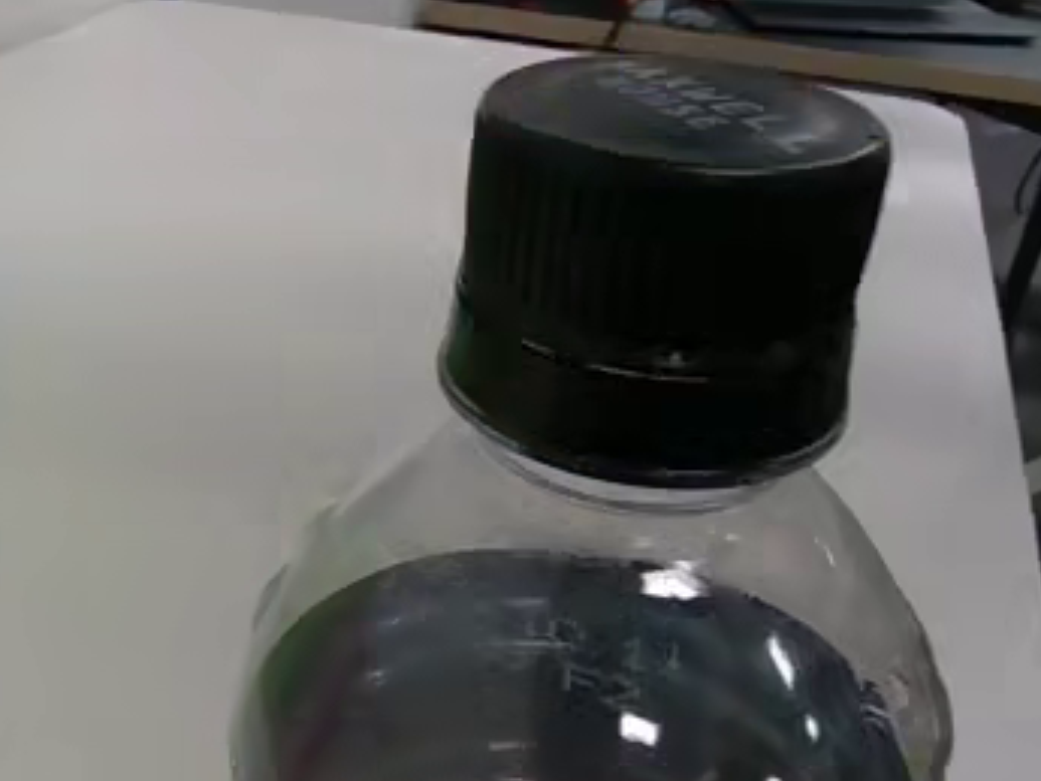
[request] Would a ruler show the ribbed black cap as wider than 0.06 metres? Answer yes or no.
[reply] no
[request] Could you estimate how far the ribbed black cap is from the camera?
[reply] The estimated depth of the ribbed black cap from the camera is 0.076 metres.
